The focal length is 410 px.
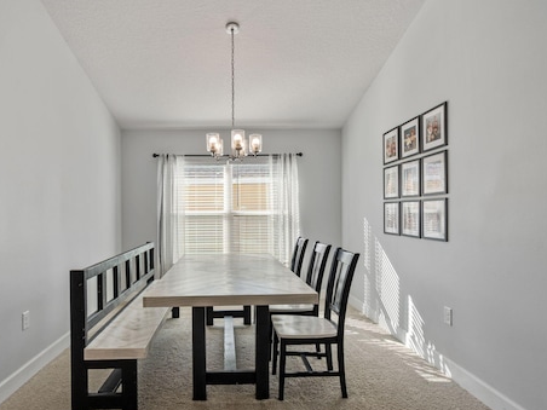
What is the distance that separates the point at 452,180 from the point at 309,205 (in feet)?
9.49

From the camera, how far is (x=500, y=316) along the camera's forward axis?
2.32 meters

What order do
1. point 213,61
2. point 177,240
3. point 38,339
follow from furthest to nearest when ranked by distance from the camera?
point 177,240 > point 213,61 > point 38,339

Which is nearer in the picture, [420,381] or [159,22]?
[420,381]

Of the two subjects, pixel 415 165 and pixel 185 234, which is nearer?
pixel 415 165

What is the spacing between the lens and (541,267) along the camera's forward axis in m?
2.03

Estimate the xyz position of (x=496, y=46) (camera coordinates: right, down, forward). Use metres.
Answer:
(1.21, -0.86, 2.39)

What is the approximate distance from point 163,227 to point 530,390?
426 cm

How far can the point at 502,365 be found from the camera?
2277 millimetres

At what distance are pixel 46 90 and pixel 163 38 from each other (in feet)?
3.48

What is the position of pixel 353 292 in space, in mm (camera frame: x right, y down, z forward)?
(961, 1063, 5028)

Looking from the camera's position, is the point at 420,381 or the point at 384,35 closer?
the point at 420,381

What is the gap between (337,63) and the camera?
4.03m

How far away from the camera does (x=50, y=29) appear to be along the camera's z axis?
9.84 feet

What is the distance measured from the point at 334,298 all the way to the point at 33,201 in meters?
2.16

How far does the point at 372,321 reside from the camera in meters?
4.26

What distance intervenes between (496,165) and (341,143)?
3.36 meters

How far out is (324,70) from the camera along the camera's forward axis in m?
4.15

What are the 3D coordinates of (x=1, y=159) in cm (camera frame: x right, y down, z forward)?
(-160, -27, 226)

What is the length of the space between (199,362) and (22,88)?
2.08 m

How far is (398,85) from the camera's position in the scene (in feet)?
12.1

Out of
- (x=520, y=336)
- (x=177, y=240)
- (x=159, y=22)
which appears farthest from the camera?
(x=177, y=240)

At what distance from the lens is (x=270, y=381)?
8.52ft
